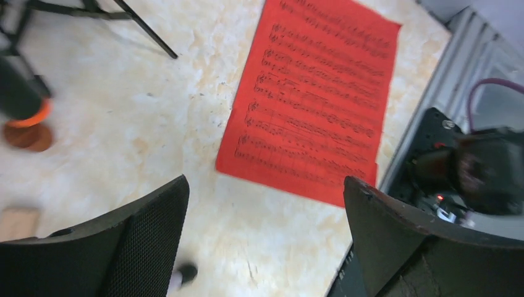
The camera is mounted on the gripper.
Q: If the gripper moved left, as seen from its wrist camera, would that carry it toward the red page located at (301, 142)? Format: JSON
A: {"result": "no"}
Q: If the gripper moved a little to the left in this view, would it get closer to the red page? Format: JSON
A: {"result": "no"}
